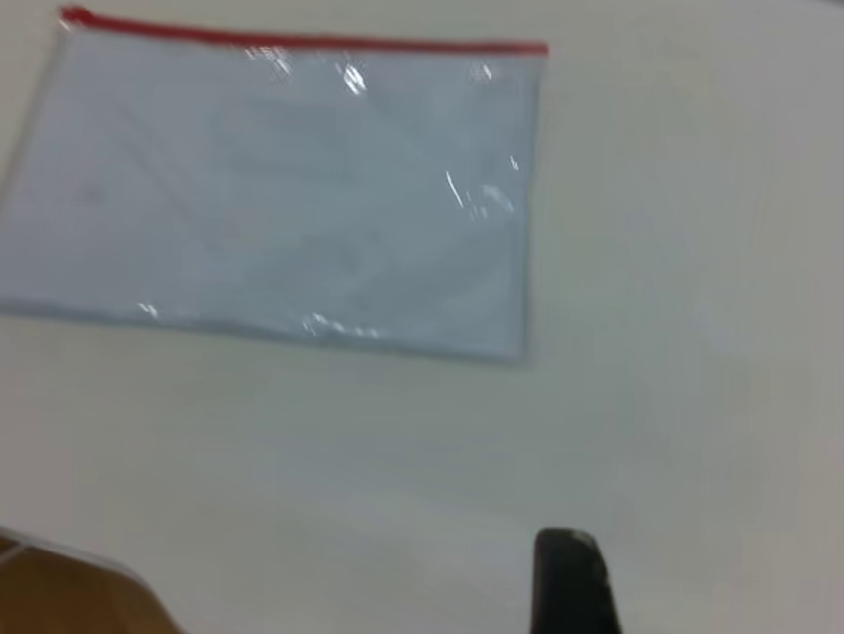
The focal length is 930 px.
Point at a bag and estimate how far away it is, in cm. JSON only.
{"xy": [264, 192], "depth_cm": 57.0}
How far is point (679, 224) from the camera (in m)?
0.587
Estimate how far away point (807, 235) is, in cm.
59.2
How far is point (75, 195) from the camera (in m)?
0.556
